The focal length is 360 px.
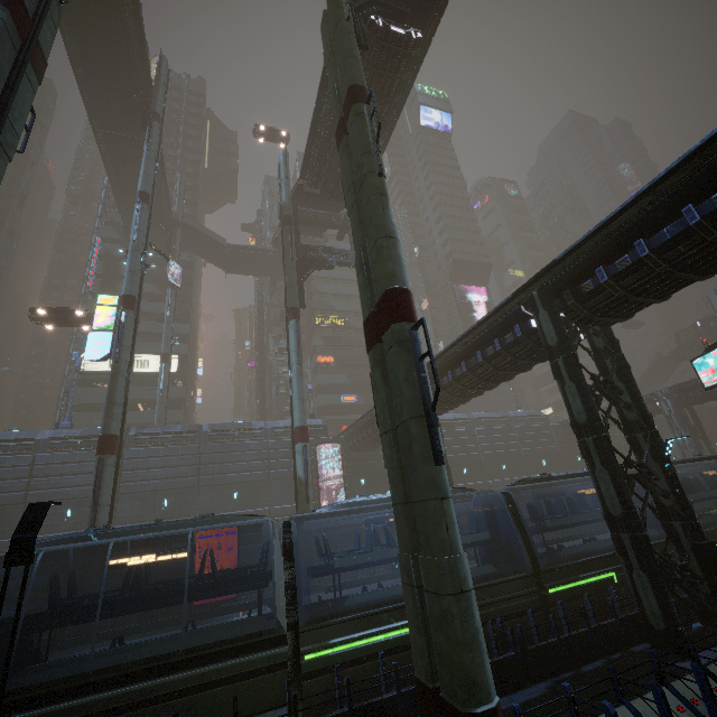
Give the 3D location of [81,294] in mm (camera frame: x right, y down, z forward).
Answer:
(-38333, -8906, 49562)

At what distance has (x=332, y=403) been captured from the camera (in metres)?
48.6

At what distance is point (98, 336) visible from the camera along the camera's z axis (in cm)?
2209

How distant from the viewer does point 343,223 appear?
35.4m

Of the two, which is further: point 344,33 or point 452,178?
point 452,178

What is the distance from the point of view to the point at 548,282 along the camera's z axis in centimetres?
1381

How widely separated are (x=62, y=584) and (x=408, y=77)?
136ft

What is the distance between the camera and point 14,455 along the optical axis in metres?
28.2

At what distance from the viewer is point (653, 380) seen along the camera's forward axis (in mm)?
60500

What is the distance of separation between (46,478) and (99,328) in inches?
592

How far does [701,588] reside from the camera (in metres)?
11.4

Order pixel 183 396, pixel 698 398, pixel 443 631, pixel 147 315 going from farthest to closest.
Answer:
pixel 147 315
pixel 183 396
pixel 698 398
pixel 443 631

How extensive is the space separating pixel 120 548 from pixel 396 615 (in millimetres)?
27131

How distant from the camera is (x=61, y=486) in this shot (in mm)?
28062

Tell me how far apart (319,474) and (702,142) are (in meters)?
33.2

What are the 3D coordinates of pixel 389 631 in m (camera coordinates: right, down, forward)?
(0.87, 7.67, 10.09)

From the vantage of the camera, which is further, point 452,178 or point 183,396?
point 452,178

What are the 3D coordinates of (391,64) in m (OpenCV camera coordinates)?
(1.90, -16.94, 20.66)

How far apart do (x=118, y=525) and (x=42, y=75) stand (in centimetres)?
2931

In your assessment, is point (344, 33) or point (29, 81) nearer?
point (29, 81)

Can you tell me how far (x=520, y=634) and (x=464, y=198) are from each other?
3126 inches

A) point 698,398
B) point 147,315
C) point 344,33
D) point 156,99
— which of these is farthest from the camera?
point 147,315

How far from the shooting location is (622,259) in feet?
37.4
